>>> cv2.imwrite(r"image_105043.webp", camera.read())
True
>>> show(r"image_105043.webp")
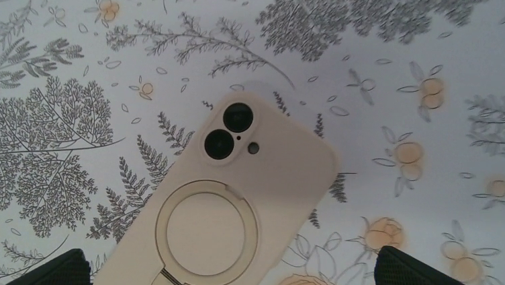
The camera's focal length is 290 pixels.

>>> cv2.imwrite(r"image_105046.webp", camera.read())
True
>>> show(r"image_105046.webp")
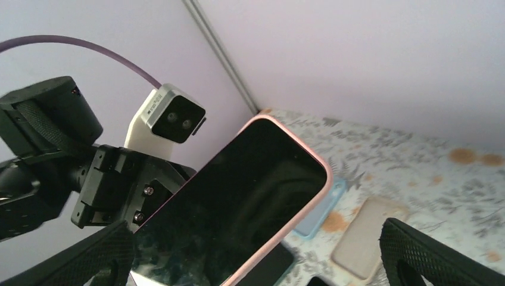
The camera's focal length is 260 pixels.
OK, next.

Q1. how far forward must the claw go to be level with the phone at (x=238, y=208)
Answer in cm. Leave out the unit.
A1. 5.9

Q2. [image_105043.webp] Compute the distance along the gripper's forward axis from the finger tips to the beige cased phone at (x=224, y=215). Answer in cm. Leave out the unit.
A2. 5.6

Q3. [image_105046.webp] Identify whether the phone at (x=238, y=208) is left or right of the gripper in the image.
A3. left

